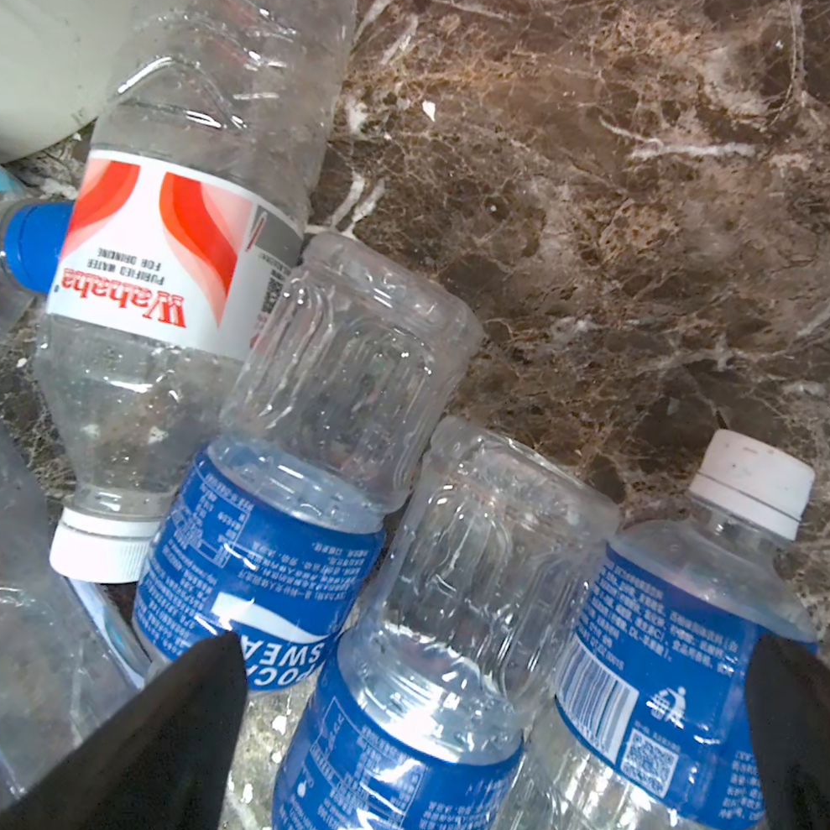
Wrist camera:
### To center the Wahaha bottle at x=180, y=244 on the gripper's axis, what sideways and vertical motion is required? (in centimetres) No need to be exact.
9 cm to the left, 4 cm up.

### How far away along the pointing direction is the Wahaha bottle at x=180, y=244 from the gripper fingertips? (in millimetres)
103 mm.

